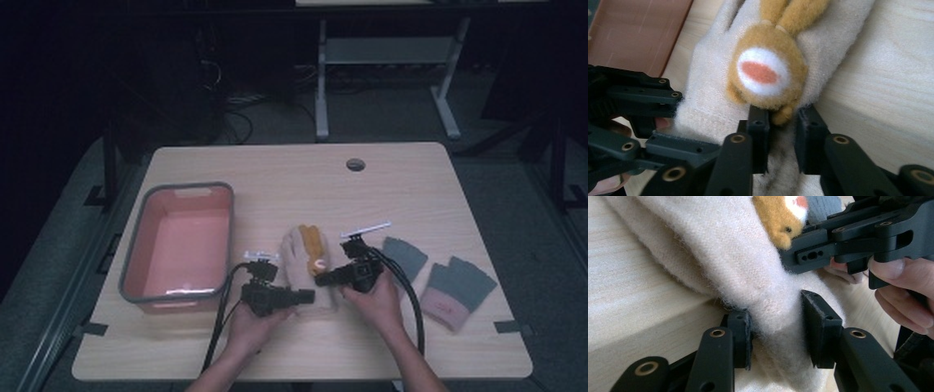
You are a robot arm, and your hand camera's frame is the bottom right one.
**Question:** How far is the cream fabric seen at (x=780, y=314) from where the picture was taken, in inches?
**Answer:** 3.3

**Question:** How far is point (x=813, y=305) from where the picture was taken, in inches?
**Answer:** 3.3

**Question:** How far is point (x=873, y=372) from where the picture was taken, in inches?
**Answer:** 1.9

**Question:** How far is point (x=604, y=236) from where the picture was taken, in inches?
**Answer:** 3.2

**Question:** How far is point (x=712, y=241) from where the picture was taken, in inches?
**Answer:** 3.5

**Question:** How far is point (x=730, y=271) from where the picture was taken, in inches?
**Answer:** 3.5

